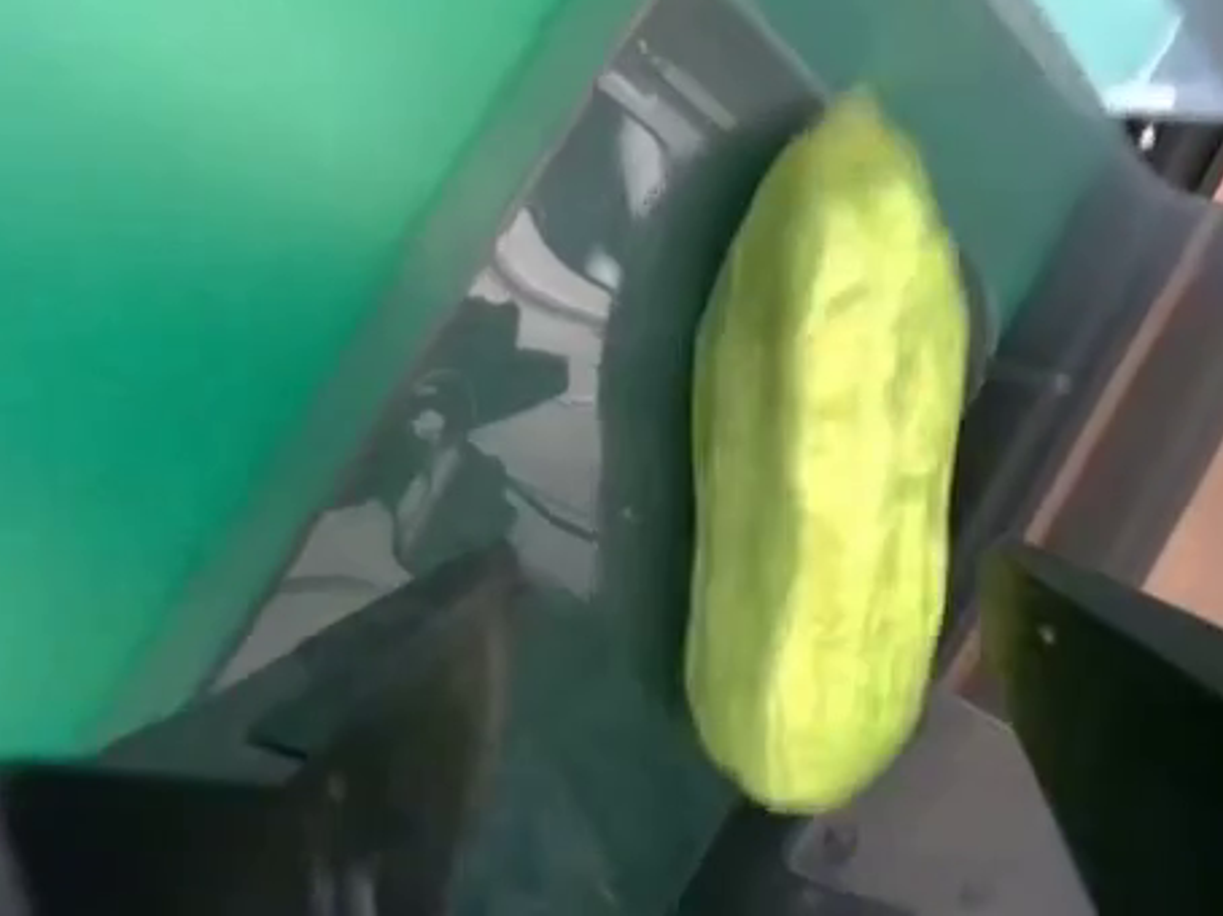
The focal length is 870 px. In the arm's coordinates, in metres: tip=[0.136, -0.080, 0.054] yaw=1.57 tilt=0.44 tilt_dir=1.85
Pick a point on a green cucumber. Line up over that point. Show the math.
Green cucumber: pixel (828, 459)
Where the gripper would land: (587, 451)
Gap right in the image ≈ 0.025 m
Gap up in the image ≈ 0.006 m
Image right, in the arm's axes = (cos(yaw), sin(yaw)) = (cos(1.57), sin(1.57)) = (0.001, 1.000)
Image up, in the arm's axes = (-sin(yaw), cos(yaw)) = (-1.000, 0.001)
Move = gap right · image right + gap up · image up = 0.025 · (0.001, 1.000) + 0.006 · (-1.000, 0.001) = (-0.006, 0.025) m
Target = tip + move = (0.136, -0.080) + (-0.006, 0.025) = (0.130, -0.055) m
Distance to move = √((-0.006)² + 0.025²) = 0.026 m
Lined up already (within 0.02 m)? 0.026 ≥ 0.02, so no
